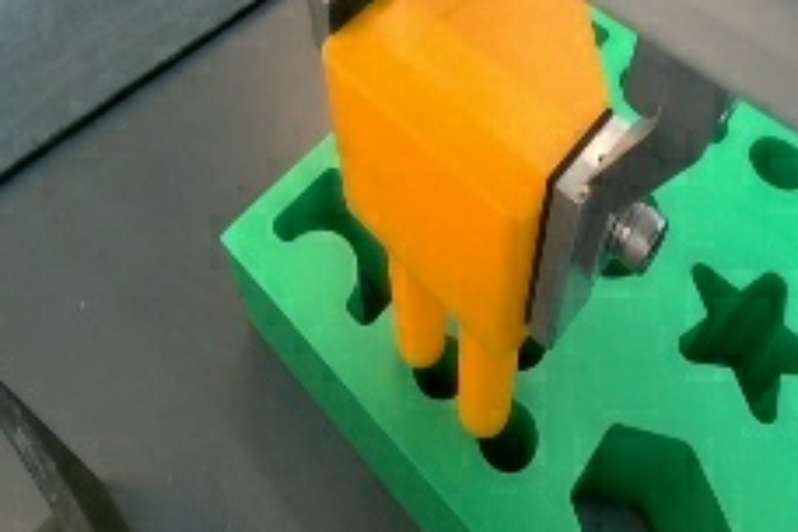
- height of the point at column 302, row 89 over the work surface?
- Relative to the work surface, the height of the point at column 302, row 89 is 0.0 cm.
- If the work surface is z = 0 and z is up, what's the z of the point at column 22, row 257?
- Relative to the work surface, the height of the point at column 22, row 257 is 0.0 cm.
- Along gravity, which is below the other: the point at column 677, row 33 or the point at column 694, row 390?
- Of the point at column 677, row 33 and the point at column 694, row 390, the point at column 694, row 390 is lower.
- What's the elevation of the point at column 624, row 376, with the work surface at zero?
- Relative to the work surface, the height of the point at column 624, row 376 is 5.0 cm.
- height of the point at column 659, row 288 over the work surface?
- Relative to the work surface, the height of the point at column 659, row 288 is 5.0 cm.
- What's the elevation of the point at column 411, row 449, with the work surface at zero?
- Measured up from the work surface, the point at column 411, row 449 is at 4.9 cm.
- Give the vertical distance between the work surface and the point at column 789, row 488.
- Measured up from the work surface, the point at column 789, row 488 is at 4.9 cm.
